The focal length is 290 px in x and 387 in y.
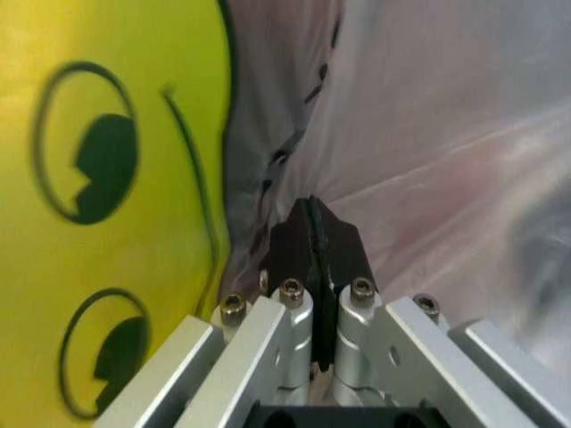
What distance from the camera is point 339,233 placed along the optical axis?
0.12 metres

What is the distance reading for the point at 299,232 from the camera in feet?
0.39
